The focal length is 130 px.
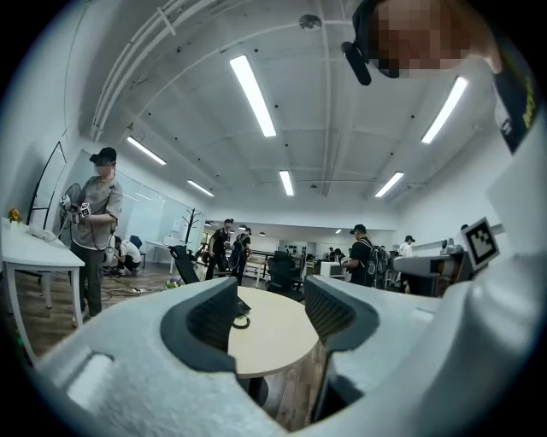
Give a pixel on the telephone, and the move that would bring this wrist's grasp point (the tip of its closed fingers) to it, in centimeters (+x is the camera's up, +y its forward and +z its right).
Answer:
[242,307], offset (-47.2, 52.6, -18.5)

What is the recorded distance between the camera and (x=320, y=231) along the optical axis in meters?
5.42

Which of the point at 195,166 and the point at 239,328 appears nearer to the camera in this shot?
the point at 239,328

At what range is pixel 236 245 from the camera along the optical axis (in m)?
3.51

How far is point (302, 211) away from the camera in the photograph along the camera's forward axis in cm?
477.1

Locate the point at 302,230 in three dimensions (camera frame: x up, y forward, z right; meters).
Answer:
(-0.620, 5.593, 1.274)

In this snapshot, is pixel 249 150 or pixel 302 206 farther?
pixel 302 206

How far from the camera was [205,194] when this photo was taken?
18.694 feet

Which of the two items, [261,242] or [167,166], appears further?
[261,242]

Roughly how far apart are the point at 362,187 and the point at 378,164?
1337 millimetres

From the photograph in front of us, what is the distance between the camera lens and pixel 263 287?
3.62 m

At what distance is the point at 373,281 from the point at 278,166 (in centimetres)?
372.2

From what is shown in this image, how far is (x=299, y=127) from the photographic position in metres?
2.42

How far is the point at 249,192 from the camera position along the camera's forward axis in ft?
18.19

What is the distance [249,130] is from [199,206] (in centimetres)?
420.3

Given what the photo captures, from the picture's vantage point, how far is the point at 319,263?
352.2cm

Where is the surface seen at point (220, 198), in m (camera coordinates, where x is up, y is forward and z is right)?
(0.835, 5.826, -2.473)

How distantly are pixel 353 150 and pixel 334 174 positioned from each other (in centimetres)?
93.9
